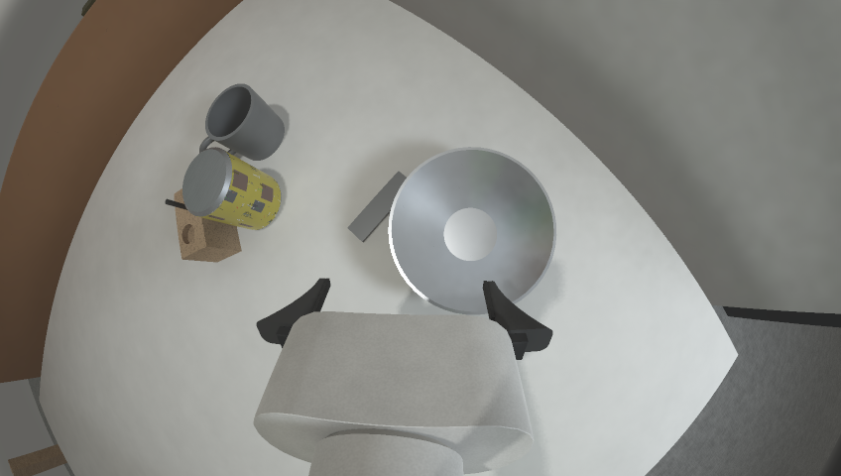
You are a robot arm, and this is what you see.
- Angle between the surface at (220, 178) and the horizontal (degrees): 1°
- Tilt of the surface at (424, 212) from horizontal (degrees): 44°
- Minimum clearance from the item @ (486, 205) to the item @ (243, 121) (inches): 7.4 in
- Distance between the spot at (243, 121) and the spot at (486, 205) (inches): 11.3 in
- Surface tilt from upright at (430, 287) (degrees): 44°
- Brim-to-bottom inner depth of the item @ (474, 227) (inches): 1.9 in
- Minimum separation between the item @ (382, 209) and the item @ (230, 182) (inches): 3.8 in
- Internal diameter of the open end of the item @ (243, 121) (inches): 2.6 in
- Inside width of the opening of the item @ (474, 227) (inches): 6.1 in
